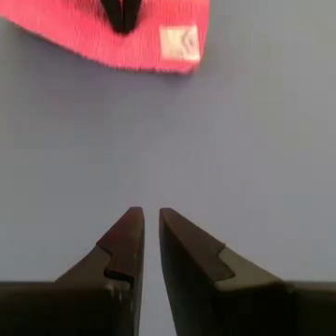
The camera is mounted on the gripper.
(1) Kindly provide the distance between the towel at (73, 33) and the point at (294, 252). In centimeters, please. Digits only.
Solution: 20.2
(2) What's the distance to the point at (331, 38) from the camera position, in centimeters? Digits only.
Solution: 29.0
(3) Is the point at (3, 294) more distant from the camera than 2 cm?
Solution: yes
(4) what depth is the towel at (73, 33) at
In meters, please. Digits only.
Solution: 0.200
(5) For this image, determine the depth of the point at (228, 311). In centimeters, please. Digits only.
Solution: 5.5
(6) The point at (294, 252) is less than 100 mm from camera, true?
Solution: no
